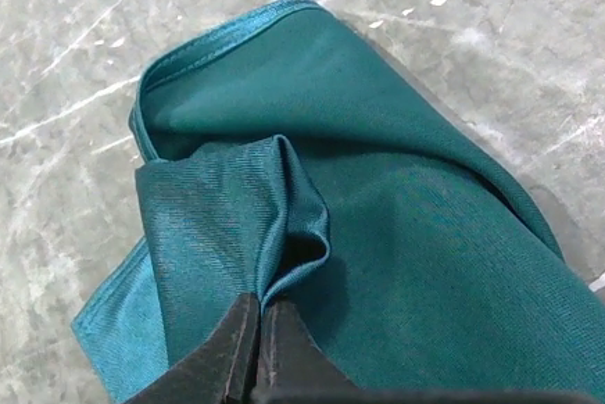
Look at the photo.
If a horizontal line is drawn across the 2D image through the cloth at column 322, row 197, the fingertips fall below it.
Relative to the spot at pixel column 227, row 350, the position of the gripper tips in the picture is higher.
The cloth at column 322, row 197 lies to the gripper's right.
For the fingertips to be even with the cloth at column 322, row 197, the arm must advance 1.2 in.
